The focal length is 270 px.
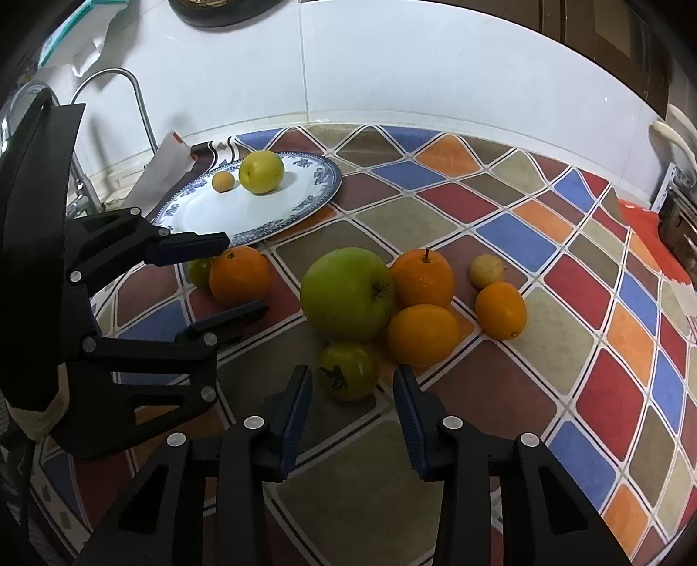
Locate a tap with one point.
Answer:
(141, 104)

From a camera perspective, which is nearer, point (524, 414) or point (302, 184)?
point (524, 414)

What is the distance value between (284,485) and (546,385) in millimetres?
157

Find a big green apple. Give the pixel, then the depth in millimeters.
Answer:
(347, 294), 122 millimeters

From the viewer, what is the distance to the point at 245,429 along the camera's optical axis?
71mm

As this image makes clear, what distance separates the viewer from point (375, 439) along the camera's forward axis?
117mm

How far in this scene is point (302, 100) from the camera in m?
0.31

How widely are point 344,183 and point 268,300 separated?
0.573 ft

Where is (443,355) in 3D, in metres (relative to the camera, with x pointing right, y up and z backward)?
(0.045, -0.028, -0.127)

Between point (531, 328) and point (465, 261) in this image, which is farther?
point (465, 261)

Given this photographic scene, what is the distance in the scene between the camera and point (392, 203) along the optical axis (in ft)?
0.81

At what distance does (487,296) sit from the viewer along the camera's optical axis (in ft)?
0.47

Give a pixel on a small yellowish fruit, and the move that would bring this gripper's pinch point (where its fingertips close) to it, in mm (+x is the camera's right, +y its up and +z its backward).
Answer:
(487,271), offset (87, 55, -30)

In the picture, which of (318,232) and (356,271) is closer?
(356,271)

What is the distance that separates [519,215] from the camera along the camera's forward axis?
24.2cm

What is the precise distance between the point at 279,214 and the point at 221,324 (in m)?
0.14

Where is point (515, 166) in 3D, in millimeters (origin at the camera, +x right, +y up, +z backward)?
(233, 191, -297)

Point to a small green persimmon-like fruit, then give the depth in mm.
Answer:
[347,370], 115 mm

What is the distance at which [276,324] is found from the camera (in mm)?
162

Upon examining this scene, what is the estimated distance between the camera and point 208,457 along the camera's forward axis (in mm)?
61

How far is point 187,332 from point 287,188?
0.21 meters
